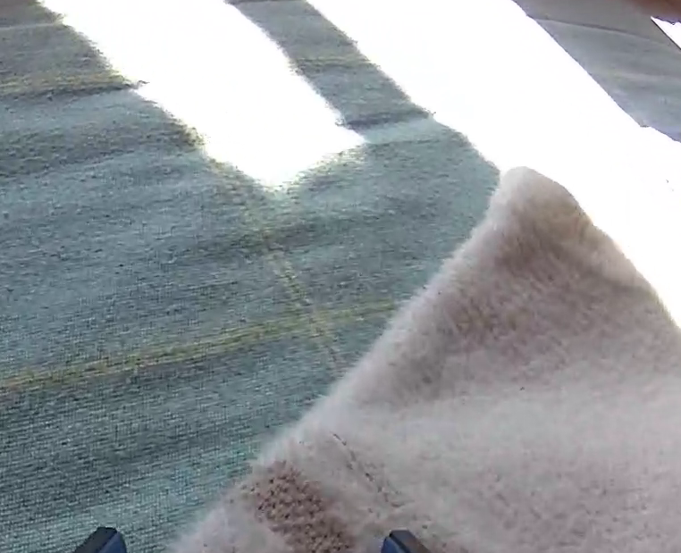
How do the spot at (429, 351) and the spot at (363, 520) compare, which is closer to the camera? The spot at (363, 520).
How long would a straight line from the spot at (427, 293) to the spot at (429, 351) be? 1.1 inches.
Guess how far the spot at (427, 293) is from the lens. 9.6 inches.
